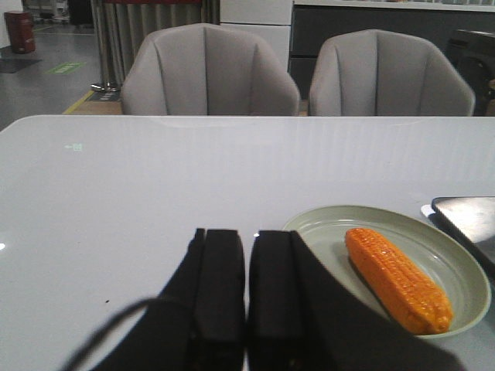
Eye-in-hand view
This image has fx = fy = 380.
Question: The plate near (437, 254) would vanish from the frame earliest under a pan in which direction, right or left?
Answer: left

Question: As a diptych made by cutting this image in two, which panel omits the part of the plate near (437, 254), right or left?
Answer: left

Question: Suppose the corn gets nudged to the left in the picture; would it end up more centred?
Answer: yes

